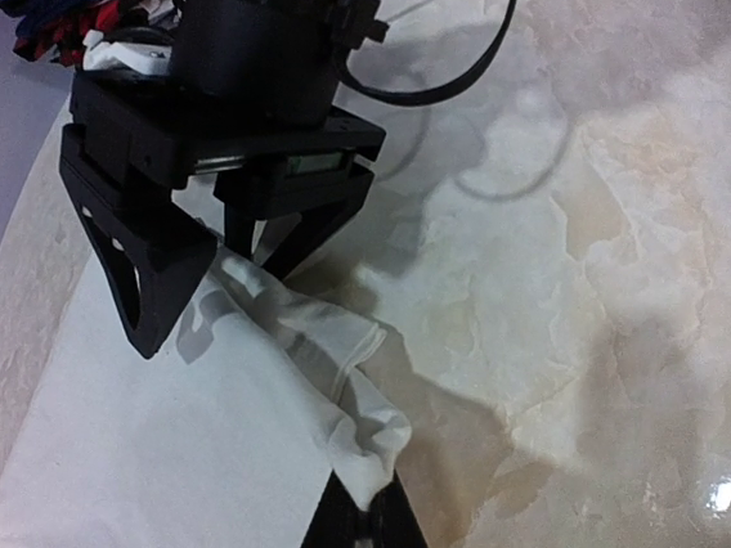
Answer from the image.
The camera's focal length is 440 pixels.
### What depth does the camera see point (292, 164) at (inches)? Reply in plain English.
Measured from the camera, point (292, 164) is 4.9 inches away.

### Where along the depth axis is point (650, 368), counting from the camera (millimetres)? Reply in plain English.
From the lens, point (650, 368) is about 137 millimetres away.

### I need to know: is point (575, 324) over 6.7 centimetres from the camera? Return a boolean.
True

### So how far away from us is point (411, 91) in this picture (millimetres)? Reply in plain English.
Point (411, 91) lies at roughly 213 millimetres from the camera.

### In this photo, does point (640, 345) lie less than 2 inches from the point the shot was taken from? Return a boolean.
False

